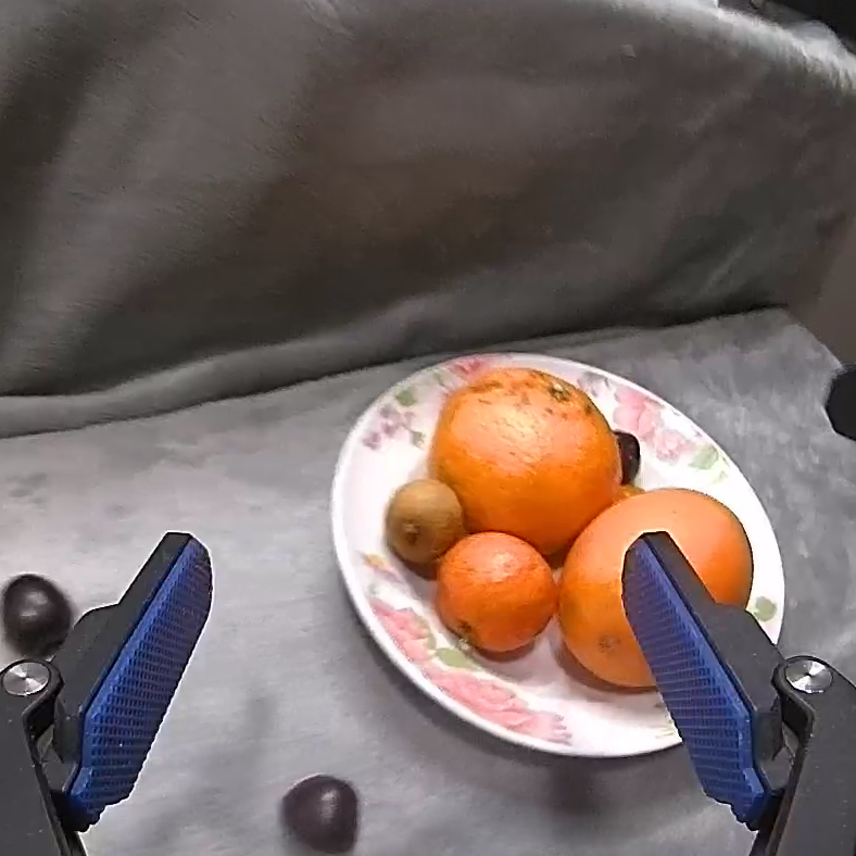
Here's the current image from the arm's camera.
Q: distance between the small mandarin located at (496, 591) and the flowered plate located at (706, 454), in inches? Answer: They're about 5 inches apart.
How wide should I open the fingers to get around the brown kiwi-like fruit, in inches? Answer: 1 inch
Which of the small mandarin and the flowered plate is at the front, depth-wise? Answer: The small mandarin, by the look of it.
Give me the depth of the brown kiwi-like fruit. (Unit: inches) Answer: The brown kiwi-like fruit sits about 8 inches away.
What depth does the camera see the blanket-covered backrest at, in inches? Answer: It's about 8 inches away.
